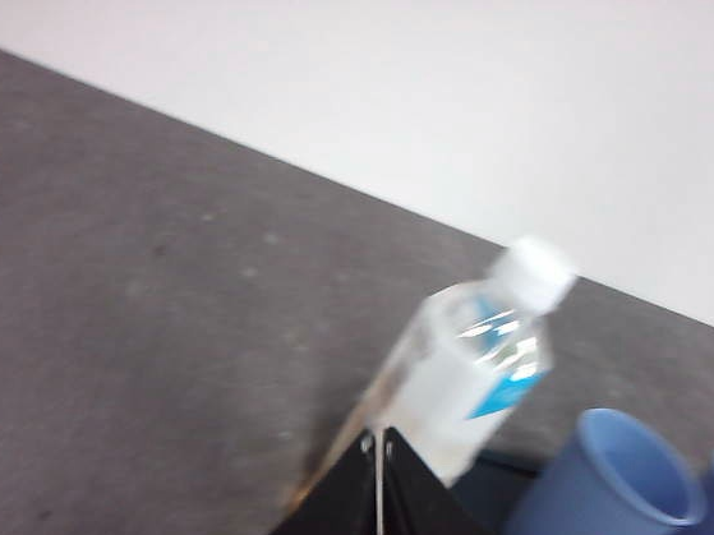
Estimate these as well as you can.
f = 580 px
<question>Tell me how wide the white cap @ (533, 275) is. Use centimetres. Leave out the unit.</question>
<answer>3.1</answer>
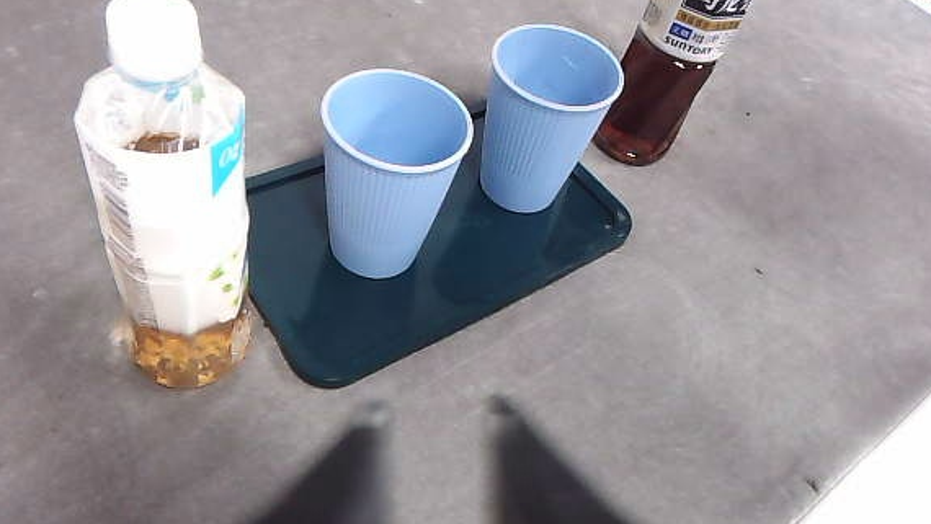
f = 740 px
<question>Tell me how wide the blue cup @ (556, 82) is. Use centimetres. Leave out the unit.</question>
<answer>6.9</answer>
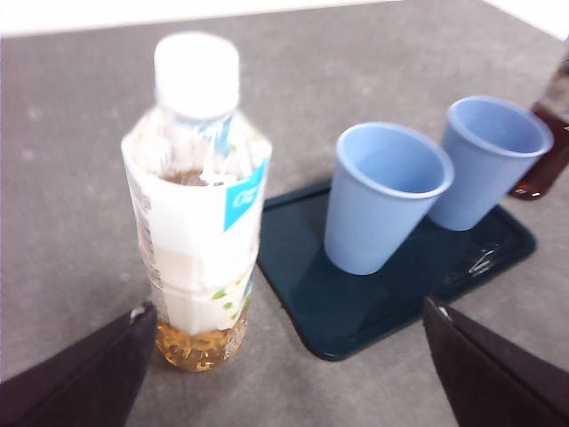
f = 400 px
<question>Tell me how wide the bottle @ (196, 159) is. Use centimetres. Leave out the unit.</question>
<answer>5.8</answer>
